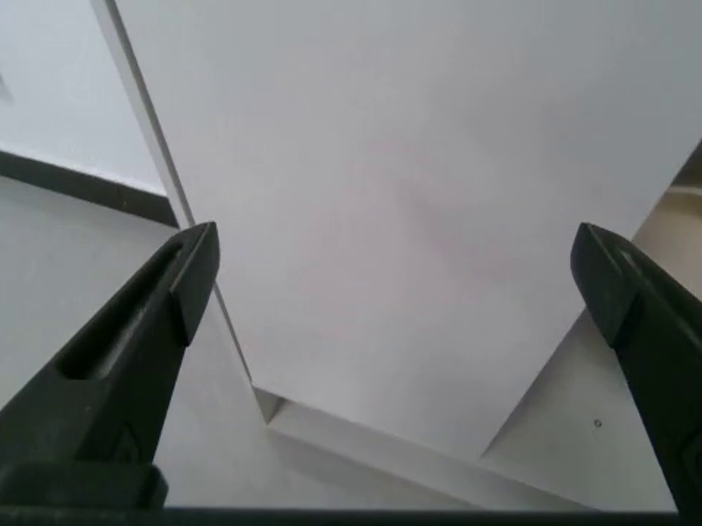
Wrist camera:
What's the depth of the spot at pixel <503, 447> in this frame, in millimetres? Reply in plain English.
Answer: Close to 518 millimetres.
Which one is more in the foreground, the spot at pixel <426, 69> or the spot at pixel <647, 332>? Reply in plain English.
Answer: The spot at pixel <647, 332> is closer.
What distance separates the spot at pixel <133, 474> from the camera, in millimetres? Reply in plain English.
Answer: The camera is 63 millimetres from the spot at pixel <133, 474>.
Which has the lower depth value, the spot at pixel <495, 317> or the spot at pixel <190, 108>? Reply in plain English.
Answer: The spot at pixel <190, 108> is nearer.
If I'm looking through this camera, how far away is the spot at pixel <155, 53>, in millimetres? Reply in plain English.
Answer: Looks like 250 millimetres.
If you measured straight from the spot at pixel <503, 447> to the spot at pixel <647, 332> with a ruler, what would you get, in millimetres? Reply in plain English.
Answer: Straight line: 474 millimetres.
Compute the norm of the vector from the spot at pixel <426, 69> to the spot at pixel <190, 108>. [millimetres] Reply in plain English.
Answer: roughly 138 millimetres
